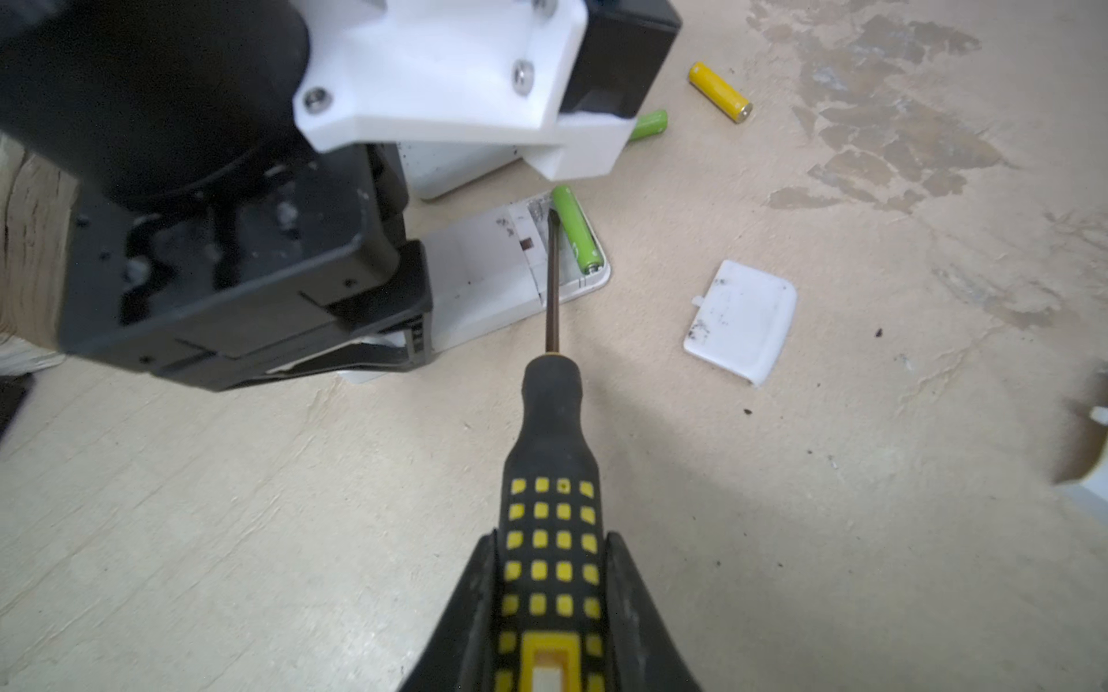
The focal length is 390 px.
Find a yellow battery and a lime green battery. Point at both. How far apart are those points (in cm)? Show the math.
Yellow battery: at (706, 80), depth ≈ 21.9 cm
Lime green battery: at (590, 260), depth ≈ 17.5 cm
Difference in the image plane ≈ 12.5 cm
Depth difference = 21.9 − 17.5 = 4.4 cm
Total distance = √(difference in the image plane² + depth difference²) = √(12.5² + 4.4²) = 13.3 cm
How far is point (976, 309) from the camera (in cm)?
16.5
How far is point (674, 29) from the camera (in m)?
0.10
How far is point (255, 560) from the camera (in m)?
0.15
